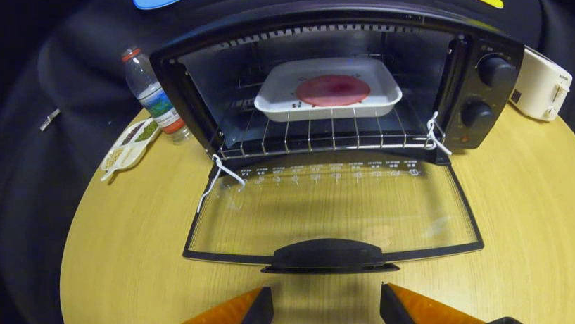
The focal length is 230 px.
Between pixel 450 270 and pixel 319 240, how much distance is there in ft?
0.429

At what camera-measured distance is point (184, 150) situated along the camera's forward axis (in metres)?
0.348

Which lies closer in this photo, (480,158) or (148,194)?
(480,158)

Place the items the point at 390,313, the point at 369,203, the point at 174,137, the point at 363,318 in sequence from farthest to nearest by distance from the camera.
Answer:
the point at 174,137
the point at 369,203
the point at 363,318
the point at 390,313

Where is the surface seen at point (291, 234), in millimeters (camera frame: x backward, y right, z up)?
(-211, 3, -79)

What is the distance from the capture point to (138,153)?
36.9cm

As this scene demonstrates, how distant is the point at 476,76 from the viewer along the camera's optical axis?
13.6 centimetres

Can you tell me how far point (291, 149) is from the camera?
234mm

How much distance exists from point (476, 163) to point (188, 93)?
1.090 ft

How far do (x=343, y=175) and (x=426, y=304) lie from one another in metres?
0.178

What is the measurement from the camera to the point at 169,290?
0.193m

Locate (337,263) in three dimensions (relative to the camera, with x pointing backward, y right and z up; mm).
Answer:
(-173, 40, -97)

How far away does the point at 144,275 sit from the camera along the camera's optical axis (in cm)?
21.1

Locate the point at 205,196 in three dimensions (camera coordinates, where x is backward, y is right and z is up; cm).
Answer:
(-26.6, -10.1, -4.5)

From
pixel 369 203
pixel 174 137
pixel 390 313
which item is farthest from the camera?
pixel 174 137

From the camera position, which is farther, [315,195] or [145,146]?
[145,146]

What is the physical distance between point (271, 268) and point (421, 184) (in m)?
0.185

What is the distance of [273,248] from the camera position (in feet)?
0.670

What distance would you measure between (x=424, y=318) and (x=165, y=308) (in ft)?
0.824

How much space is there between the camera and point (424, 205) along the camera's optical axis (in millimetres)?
200

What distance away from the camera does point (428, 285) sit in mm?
144

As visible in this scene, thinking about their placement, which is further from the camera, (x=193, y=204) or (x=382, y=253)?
(x=193, y=204)

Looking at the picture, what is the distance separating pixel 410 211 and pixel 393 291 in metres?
0.114
